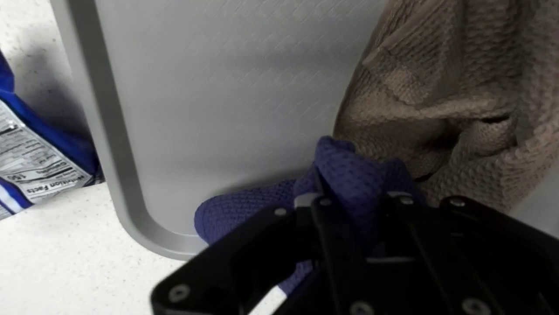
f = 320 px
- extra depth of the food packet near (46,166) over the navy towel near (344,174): 3.7 inches
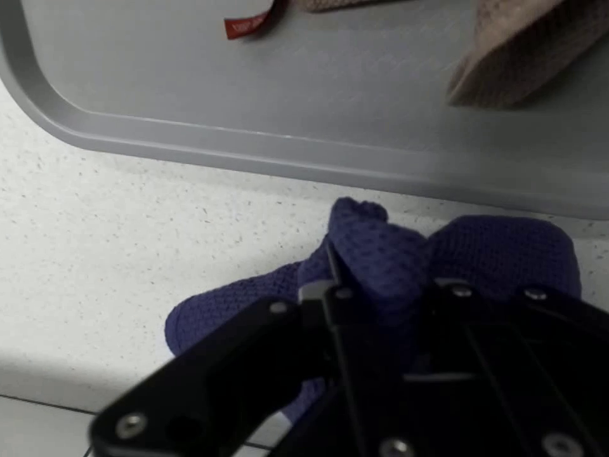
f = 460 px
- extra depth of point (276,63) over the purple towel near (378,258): 4.9 inches
